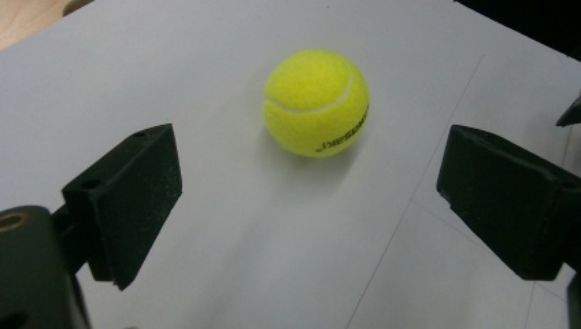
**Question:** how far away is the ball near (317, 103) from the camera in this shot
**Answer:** 15.9 cm

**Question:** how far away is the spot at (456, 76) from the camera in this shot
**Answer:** 27.2 cm

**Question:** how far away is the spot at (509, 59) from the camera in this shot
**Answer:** 29.2 cm

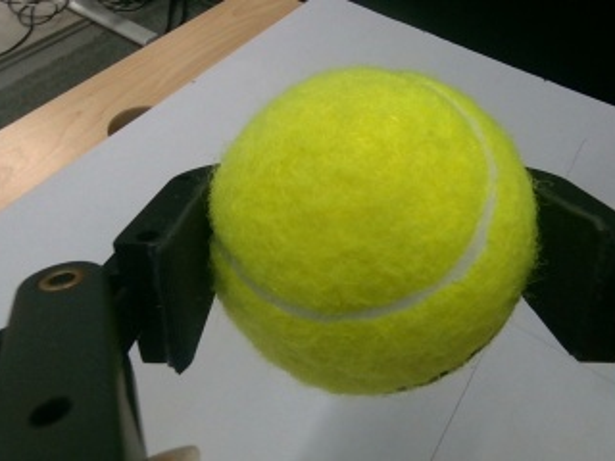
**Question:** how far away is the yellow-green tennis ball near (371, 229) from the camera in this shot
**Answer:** 7.3 cm

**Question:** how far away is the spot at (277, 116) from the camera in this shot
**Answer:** 8.5 cm

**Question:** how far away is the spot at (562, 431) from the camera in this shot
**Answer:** 20.2 cm

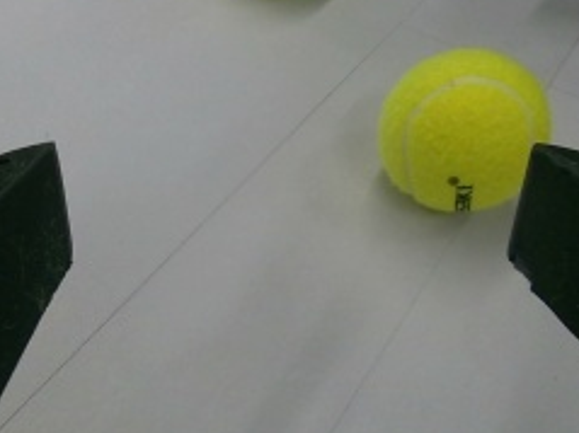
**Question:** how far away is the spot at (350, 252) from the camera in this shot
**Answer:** 22.2 cm

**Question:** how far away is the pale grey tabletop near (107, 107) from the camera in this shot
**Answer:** 26.6 cm

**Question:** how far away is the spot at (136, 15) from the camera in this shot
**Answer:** 31.6 cm

